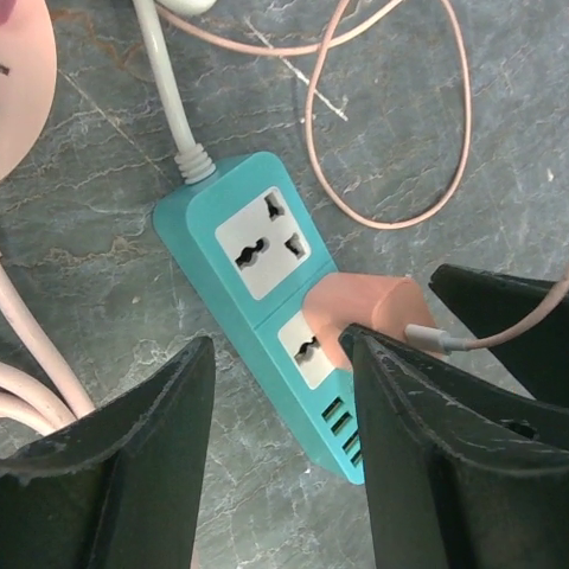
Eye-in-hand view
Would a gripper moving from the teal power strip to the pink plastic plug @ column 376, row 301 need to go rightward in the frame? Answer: Yes.
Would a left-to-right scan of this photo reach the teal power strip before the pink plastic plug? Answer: Yes.
